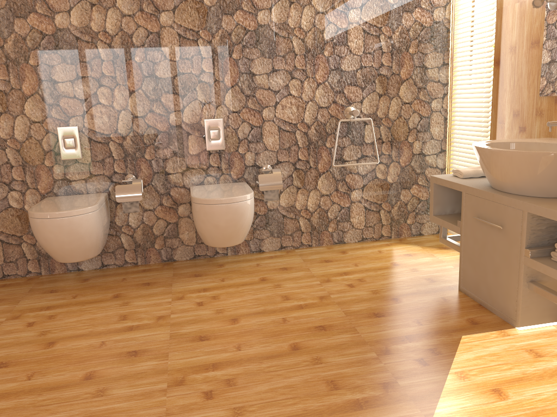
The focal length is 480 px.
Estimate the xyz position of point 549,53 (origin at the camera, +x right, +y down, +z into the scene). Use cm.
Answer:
(137, -79, 245)

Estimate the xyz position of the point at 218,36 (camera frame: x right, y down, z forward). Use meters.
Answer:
(-0.37, -1.07, 2.98)

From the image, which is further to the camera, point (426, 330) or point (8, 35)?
point (8, 35)

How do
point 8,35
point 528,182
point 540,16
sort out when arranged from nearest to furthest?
point 528,182
point 540,16
point 8,35

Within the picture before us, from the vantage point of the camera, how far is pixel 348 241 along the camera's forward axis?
11.3 feet

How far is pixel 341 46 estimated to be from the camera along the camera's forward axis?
3145 mm

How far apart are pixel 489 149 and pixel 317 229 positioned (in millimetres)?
1458

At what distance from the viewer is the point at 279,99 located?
3138 mm

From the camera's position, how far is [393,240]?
3487mm

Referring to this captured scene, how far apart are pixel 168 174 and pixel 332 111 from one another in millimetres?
1155

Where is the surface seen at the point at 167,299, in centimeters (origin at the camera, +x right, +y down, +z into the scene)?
(-60, 50, 262)

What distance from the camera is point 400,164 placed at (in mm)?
3394

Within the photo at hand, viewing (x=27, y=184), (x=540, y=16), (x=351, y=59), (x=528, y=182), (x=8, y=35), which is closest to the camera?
(x=528, y=182)

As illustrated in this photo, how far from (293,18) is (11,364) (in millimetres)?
2445

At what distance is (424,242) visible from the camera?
3.40m

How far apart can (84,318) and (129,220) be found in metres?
0.83

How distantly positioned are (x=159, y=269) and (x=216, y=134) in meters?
0.94

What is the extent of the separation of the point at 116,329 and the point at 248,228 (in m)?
0.97

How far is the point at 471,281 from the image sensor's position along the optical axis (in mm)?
2432

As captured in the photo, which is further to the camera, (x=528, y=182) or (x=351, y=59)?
(x=351, y=59)

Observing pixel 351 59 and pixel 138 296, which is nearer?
pixel 138 296

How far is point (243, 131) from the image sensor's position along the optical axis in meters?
3.14

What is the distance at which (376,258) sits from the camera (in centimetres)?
313
